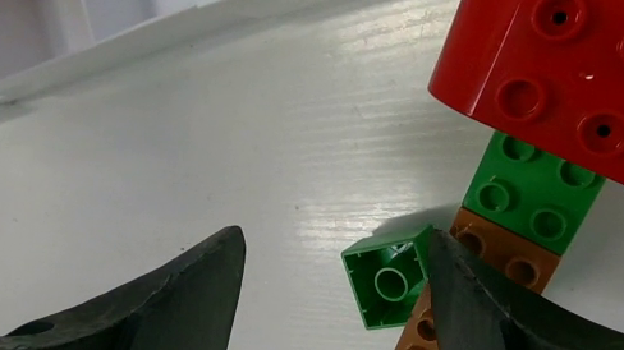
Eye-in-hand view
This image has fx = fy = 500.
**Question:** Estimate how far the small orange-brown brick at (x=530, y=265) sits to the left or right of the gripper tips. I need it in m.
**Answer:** right by 0.052 m

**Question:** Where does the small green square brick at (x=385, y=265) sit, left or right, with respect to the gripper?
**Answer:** right

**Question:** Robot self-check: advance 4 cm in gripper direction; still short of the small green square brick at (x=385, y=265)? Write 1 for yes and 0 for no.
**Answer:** 0

